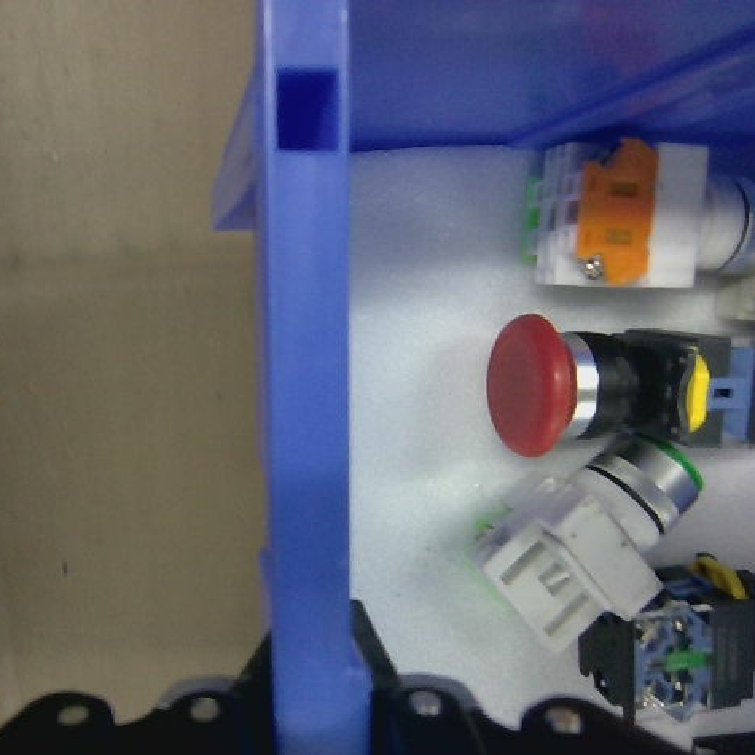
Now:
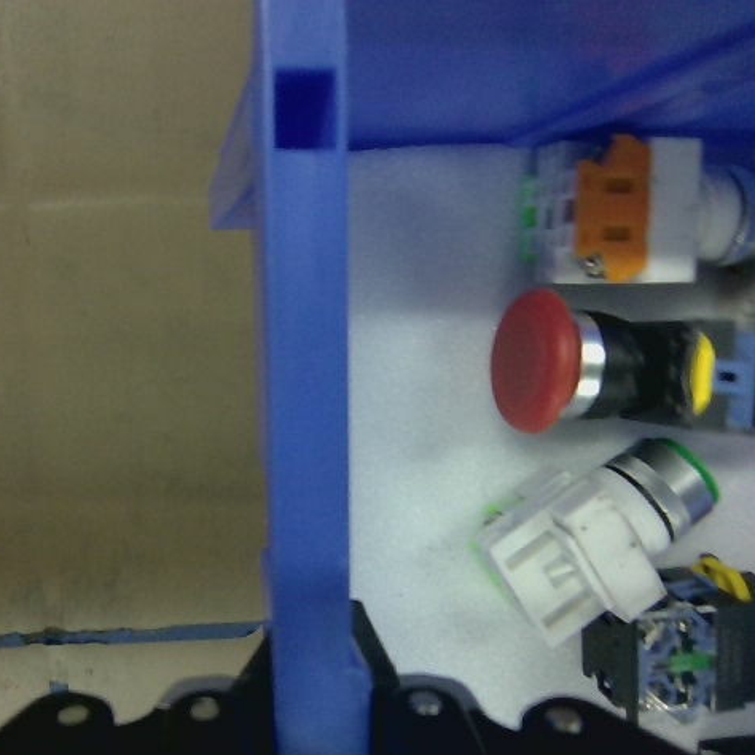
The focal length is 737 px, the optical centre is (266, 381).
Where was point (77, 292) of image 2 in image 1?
out of view
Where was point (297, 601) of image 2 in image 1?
moved
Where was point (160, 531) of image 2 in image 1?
out of view
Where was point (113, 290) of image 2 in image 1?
out of view
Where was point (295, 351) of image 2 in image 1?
moved
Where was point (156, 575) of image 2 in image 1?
out of view
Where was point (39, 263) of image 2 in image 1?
out of view
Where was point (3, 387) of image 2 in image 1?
out of view
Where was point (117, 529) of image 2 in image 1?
out of view
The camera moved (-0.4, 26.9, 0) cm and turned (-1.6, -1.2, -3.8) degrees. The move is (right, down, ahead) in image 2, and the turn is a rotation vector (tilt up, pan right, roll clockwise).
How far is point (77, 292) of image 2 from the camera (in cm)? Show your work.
Same point in image 1: out of view, so can't triangulate
Depth by eye ~ 36.3 cm
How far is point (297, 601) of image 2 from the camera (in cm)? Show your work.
Same point in image 1: it moved, so can't triangulate
Depth by eye ~ 10.5 cm
